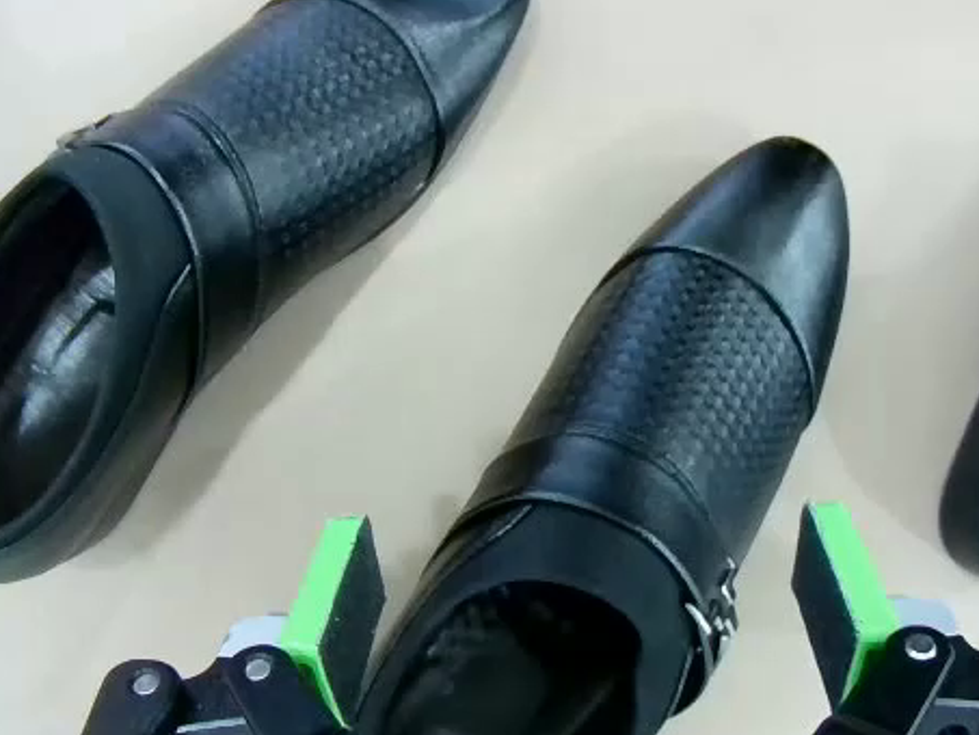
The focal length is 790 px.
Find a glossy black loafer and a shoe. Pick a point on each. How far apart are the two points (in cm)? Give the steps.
Glossy black loafer: at (567, 621), depth ≈ 17.8 cm
Shoe: at (178, 217), depth ≈ 16.6 cm
Gap across the image ≈ 13.1 cm
Depth gap = 17.8 - 16.6 = 1.2 cm
Distance = √(gap across the image² + depth gap²) = √(13.1² + 1.2²) = 13.2 cm
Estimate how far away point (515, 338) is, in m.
0.265
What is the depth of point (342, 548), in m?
0.120
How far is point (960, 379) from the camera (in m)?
0.287
